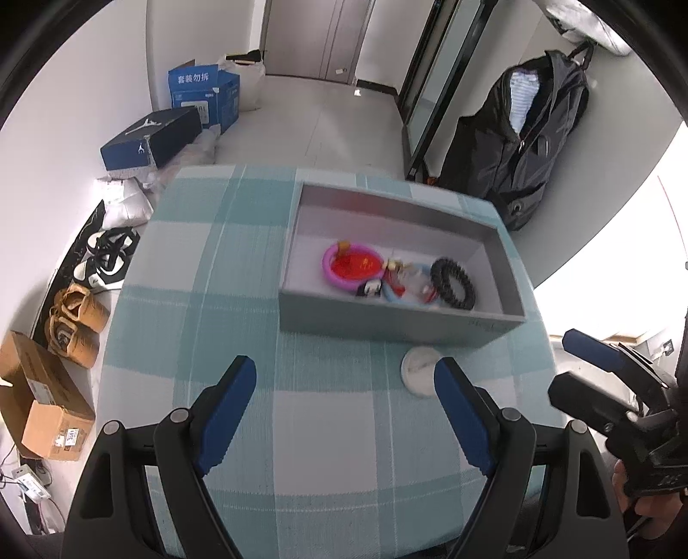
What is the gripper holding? The gripper isn't holding anything; its jaws are open and empty.
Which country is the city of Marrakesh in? Morocco
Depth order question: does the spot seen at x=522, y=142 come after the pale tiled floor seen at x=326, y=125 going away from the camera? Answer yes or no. no
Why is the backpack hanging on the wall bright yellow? The backpack on the wall isn't yellow; it is dark grey or black.
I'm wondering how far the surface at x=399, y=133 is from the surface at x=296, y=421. 162.0 centimetres
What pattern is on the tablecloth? Plaid
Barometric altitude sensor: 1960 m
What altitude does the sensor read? The barometric altitude sensor reads 1960 m.
